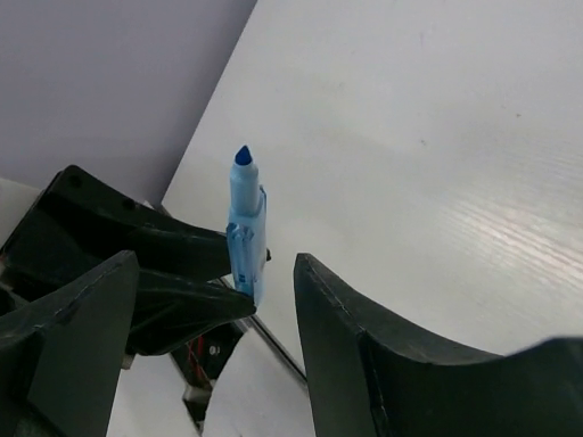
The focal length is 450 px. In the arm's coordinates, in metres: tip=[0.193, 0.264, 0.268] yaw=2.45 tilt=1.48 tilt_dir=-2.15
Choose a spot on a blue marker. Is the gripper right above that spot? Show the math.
Blue marker: pixel (245, 231)
Going straight down, the gripper lands at: (539, 365)
Offset right in the image ~ -0.012 m
Offset up in the image ~ 0.025 m
Image right, in the arm's axes = (cos(yaw), sin(yaw)) = (cos(2.45), sin(2.45)) = (-0.770, 0.638)
Image up, in the arm's axes = (-sin(yaw), cos(yaw)) = (-0.638, -0.770)
Move = offset right * image right + offset up * image up = -0.012 * (-0.770, 0.638) + 0.025 * (-0.638, -0.770) = (-0.007, -0.027) m
Goal = tip + move = (0.193, 0.264) + (-0.007, -0.027) = (0.186, 0.237) m
Distance to move = sqrt((-0.007)**2 + (-0.027)**2) = 0.028 m
Lined up (within 0.02 m)? 0.028 >= 0.02, so no
